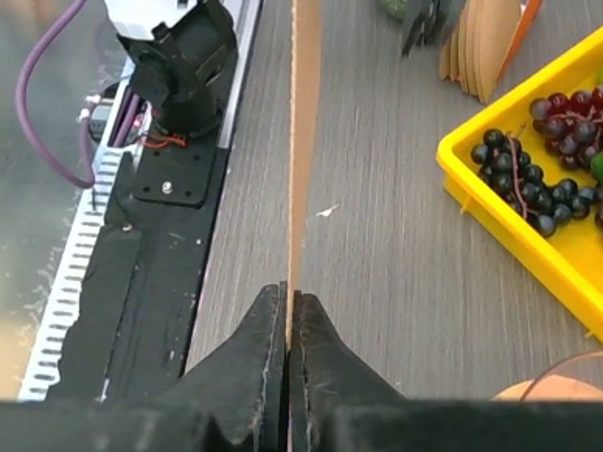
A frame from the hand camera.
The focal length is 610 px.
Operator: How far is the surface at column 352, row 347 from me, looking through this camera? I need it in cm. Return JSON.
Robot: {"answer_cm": 50.5}
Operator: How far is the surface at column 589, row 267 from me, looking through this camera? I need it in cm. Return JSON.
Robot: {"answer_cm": 53.0}
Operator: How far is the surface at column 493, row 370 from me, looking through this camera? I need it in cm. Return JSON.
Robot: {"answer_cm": 49.5}
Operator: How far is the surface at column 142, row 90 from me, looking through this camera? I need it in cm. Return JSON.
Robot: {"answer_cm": 52.9}
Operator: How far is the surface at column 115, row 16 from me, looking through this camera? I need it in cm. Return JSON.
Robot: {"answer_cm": 46.8}
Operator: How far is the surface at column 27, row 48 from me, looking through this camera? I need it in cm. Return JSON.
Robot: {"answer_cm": 65.6}
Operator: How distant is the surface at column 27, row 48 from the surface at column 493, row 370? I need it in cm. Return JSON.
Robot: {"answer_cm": 57.3}
